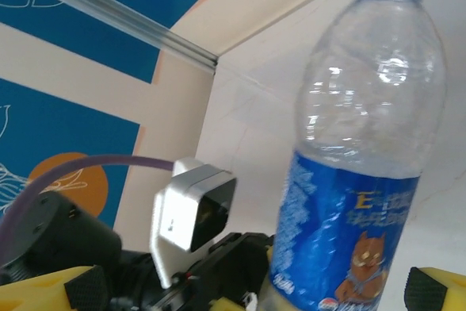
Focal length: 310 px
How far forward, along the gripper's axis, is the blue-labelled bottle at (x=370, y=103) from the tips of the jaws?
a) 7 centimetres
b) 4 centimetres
a) 7 centimetres
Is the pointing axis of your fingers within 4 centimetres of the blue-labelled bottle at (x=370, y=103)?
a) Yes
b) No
b) No
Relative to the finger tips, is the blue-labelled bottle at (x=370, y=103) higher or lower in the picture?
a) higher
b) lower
a) higher
